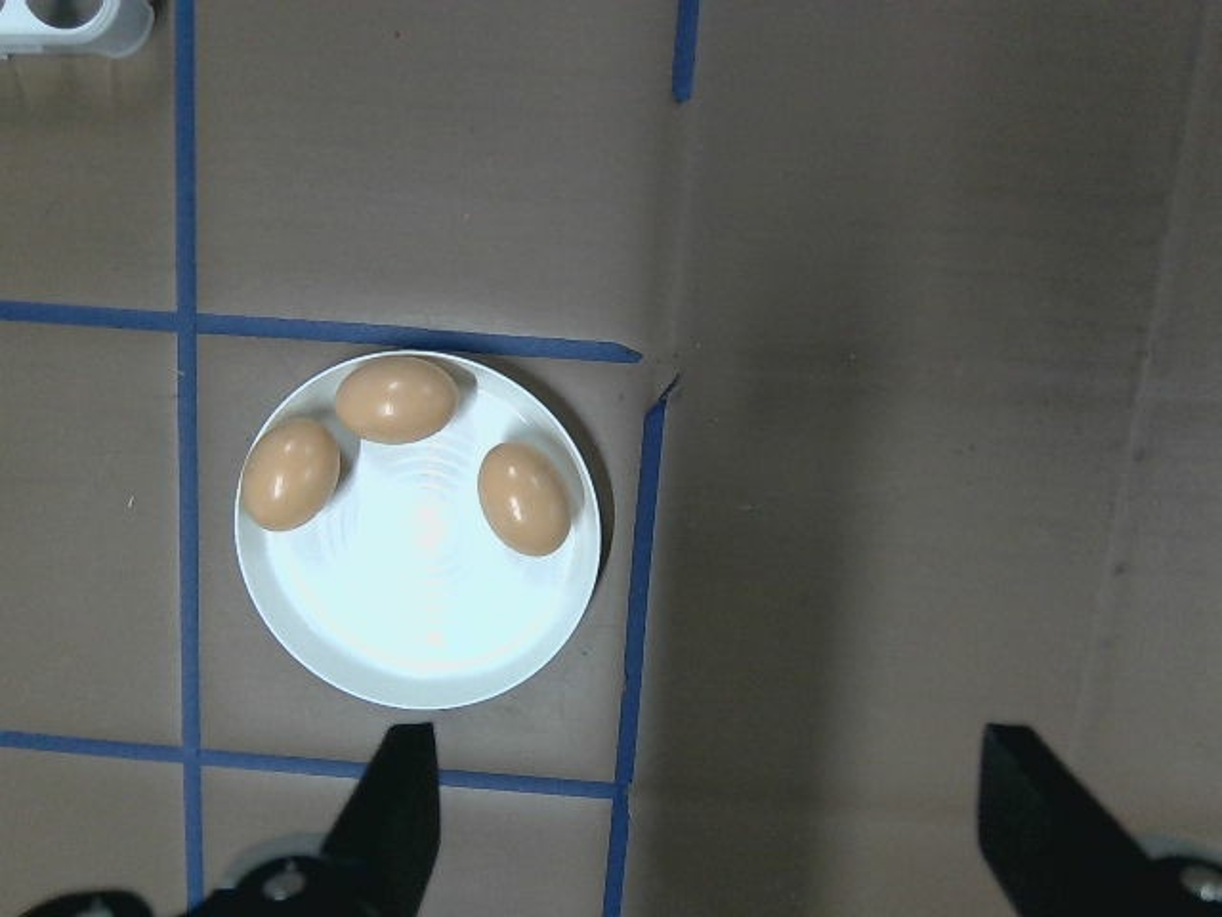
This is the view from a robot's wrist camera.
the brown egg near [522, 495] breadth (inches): 1.5
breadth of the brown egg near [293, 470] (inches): 2.1
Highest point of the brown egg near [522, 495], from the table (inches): 1.6
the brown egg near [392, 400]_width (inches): 2.2
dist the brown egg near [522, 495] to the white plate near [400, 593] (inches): 3.9
